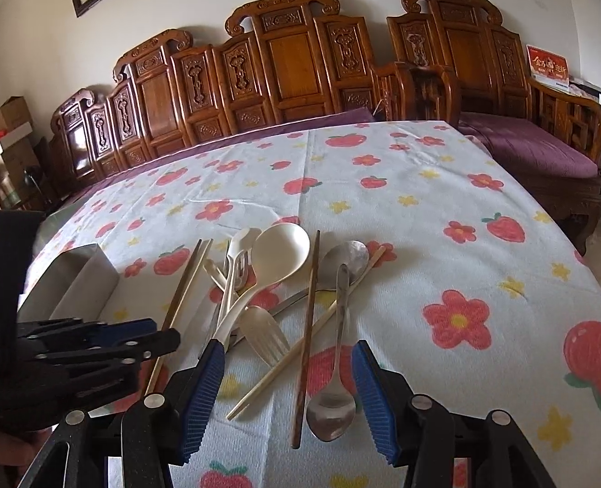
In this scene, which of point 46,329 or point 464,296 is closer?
point 46,329

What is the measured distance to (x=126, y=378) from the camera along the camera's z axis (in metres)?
0.110

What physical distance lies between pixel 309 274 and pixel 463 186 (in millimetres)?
241

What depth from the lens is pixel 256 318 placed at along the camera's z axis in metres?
0.195

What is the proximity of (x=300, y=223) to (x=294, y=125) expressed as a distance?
0.903m

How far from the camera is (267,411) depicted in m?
0.157

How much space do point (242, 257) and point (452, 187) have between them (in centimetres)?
27.4

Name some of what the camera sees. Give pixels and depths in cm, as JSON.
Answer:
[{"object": "plastic fork", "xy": [264, 330], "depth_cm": 19.1}, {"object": "brown chopstick", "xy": [307, 335], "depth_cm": 19.1}, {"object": "metal spoon", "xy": [333, 408], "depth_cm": 14.4}, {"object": "light chopstick", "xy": [272, 373], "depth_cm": 17.6}]

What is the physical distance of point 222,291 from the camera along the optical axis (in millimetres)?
255

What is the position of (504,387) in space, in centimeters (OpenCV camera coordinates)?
(13.6, 8.8, 13.1)

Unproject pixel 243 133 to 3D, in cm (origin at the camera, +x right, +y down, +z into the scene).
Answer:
(-24.7, -49.6, 117.7)

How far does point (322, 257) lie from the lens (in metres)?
0.265

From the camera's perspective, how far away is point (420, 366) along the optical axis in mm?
162

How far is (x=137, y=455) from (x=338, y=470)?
0.401ft

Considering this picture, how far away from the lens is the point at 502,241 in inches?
9.21

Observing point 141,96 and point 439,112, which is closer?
point 439,112

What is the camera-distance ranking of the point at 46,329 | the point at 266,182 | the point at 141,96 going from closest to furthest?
the point at 46,329
the point at 266,182
the point at 141,96

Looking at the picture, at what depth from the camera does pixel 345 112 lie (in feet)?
3.619
